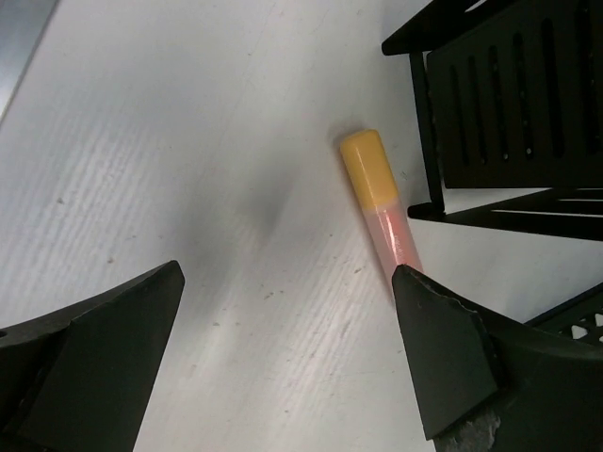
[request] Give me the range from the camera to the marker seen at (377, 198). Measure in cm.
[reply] 20.6 cm.
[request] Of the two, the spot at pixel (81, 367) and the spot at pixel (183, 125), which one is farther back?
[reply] The spot at pixel (183, 125).
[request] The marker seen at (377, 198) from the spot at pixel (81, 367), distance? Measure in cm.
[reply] 16.1 cm.
